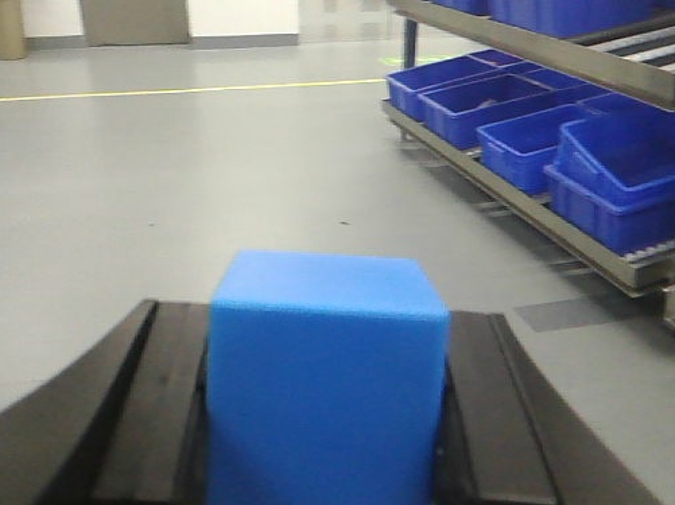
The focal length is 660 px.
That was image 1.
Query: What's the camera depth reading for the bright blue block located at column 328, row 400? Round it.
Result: Roughly 0.1 metres.
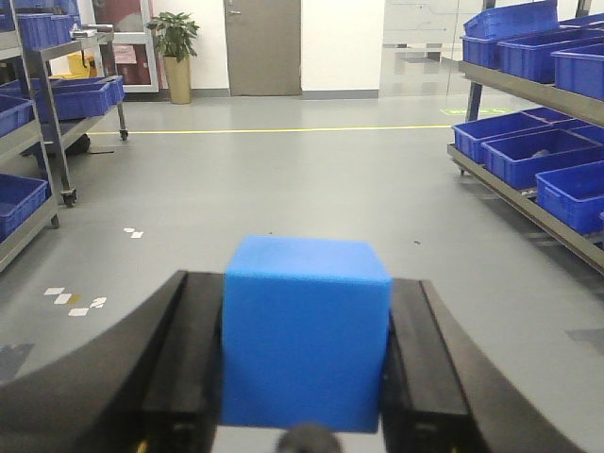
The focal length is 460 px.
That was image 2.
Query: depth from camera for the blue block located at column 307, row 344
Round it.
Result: I'd say 0.1 metres.
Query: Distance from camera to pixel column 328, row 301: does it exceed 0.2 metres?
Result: no
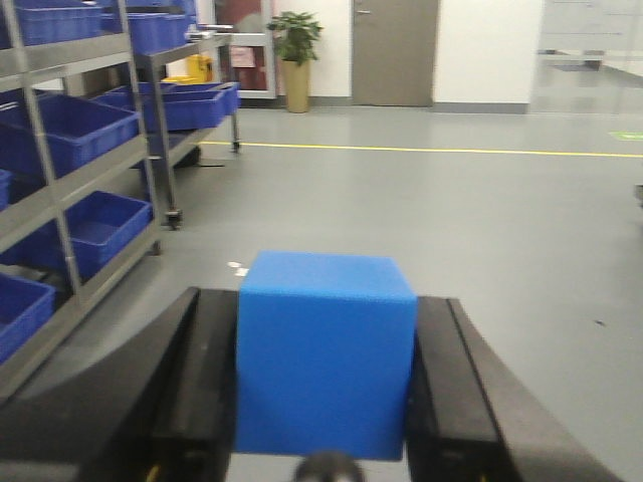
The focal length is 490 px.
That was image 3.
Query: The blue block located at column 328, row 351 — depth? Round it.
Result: The camera is 0.1 metres from the blue block located at column 328, row 351.
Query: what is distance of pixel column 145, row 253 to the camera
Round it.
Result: 2.3 metres, roughly.
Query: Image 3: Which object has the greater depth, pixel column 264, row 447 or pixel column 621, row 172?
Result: Pixel column 621, row 172, I'd say.
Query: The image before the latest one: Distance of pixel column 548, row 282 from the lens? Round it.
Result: It's roughly 1.9 metres from the lens.
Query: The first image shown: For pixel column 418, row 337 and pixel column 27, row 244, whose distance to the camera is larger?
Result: Pixel column 27, row 244.
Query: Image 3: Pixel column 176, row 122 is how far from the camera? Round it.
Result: Estimated at 2.8 metres.
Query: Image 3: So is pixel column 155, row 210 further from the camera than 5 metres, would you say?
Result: no
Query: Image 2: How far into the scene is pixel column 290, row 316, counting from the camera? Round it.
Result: 0.1 metres or so.
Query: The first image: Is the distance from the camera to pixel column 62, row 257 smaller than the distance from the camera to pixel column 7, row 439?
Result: no
